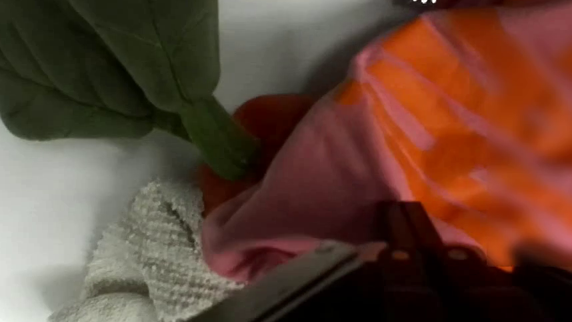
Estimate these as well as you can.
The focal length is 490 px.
the whitish knit cloth @ (153, 259) camera range - 8.2 in
the green-leafed soft toy @ (146, 25) camera range - 6.8 in
pixel (548, 23) camera range - 6.4 in
